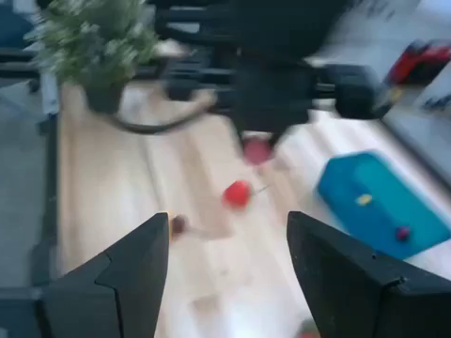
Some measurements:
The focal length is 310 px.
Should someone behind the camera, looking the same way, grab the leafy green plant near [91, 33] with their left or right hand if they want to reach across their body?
right
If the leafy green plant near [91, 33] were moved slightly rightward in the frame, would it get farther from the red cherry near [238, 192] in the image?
no
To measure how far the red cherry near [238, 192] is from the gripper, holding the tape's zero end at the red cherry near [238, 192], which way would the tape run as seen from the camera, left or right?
left
